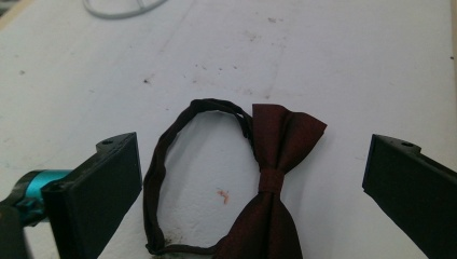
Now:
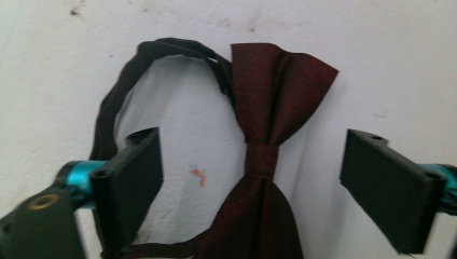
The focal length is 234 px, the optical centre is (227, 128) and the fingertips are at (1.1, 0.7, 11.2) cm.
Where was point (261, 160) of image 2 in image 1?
[270, 179]
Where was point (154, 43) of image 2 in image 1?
[201, 101]
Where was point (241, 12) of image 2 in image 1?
[260, 86]
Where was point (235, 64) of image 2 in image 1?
[255, 116]
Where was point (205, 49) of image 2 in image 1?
[235, 106]
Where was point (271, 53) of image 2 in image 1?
[279, 111]
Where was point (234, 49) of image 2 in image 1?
[254, 107]
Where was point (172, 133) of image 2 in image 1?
[206, 163]
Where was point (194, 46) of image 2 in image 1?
[228, 104]
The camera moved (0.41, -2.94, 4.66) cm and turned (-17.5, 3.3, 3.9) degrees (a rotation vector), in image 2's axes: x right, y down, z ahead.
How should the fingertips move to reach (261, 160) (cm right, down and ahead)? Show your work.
In image 1: (270, 179)
Lens distortion: small
With the camera's turn undone = (270, 179) rotated by (17.5, -3.3, -3.9) degrees = (256, 104)
Parallax in y = 104 - 160 = -56 px
Pixels from centre = 104 - 128 = -24 px
Depth = (focal length · move down - pixels from centre · move ahead) / parallax = (234 · (-2.94) - (-24) · 4.66) / (-56) = (-687.96 - (-111.84)) / (-56) = -576.12 / (-56) = 10.3 cm
Right of the camera = (x - centre x) · depth / focal length = (261 - 227) · 10.3 / 234 = 1.5 cm
Down from the camera = (y - centre y) · depth / focal length = (160 - 128) · 10.3 / 234 = 1.4 cm
Offset = (right, down, depth) - fingertips = (1.5, 1.4, 10.3) - (1.1, 0.7, 11.2) = (0.4, 0.7, -0.9) cm
Is that point where the fingertips would close? yes
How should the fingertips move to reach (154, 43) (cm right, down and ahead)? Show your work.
In image 1: (201, 101)
Lens distortion: small
With the camera's turn undone = (201, 101) rotated by (17.5, -3.3, -3.9) degrees = (180, 25)
Parallax in x = 180 - 154 = 26 px
Pixels from centre = 180 - 227 = -47 px
Depth = (focal length · move right - pixels from centre · move ahead) / parallax = (234 · 0.41 - (-47) · 4.66) / 26 = (95.94 - (-219.02)) / 26 = 314.96 / 26 = 12.1 cm
Right of the camera = (x - centre x) · depth / focal length = (154 - 227) · 12.1 / 234 = -3.8 cm
Down from the camera = (y - centre y) · depth / focal length = (43 - 128) · 12.1 / 234 = -4.4 cm
Offset = (right, down, depth) - fingertips = (-3.8, -4.4, 12.1) - (1.1, 0.7, 11.2) = (-4.9, -5.1, 0.9) cm
Is that point where the fingertips would close? no
